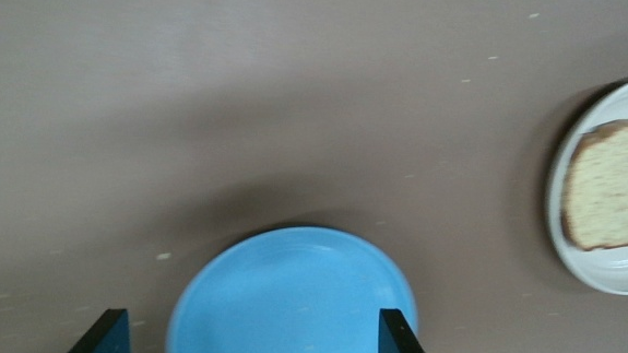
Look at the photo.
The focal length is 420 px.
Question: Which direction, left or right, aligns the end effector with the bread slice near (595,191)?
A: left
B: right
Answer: B: right

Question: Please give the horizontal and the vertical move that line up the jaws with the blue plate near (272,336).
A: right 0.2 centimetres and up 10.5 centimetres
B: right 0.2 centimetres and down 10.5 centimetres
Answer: B: right 0.2 centimetres and down 10.5 centimetres

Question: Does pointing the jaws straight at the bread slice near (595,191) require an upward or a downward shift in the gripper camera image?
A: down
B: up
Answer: B: up

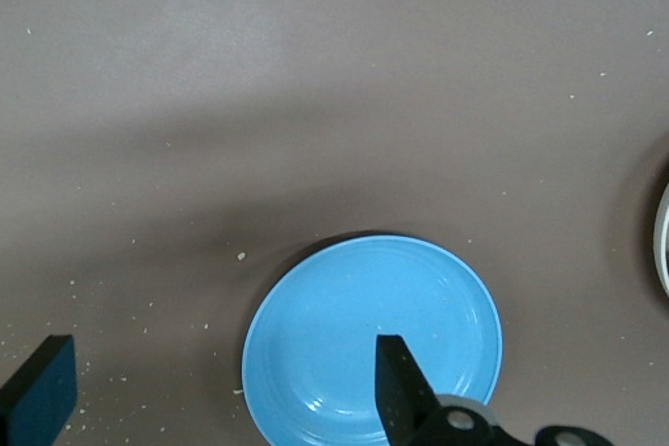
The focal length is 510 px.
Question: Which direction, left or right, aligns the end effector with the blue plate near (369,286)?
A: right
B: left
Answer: A: right

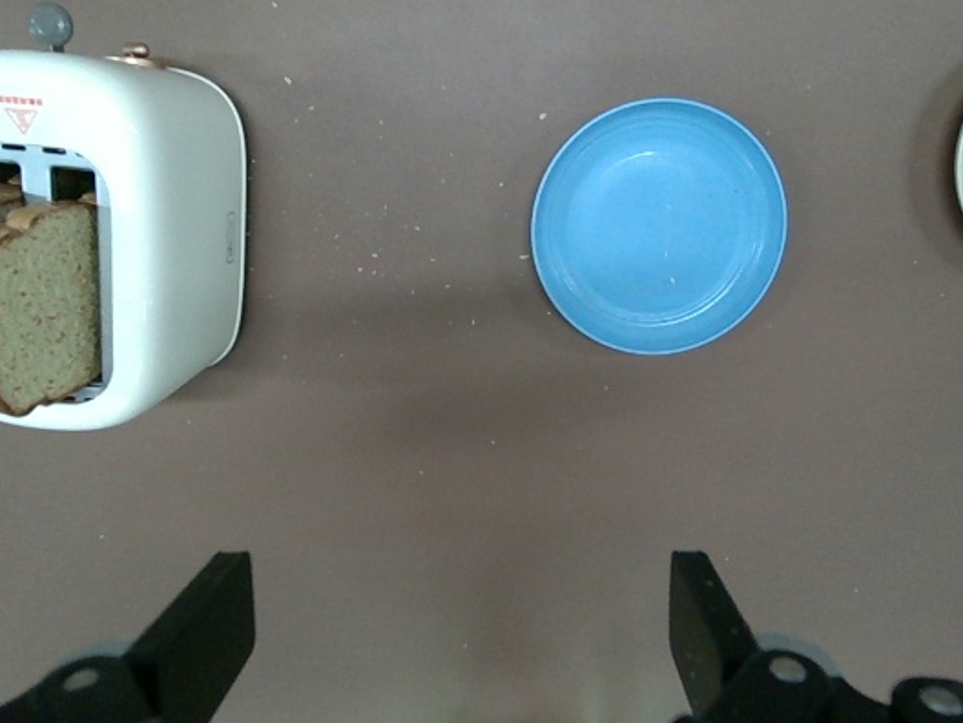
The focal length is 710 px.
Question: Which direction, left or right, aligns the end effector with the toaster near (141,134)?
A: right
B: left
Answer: B: left

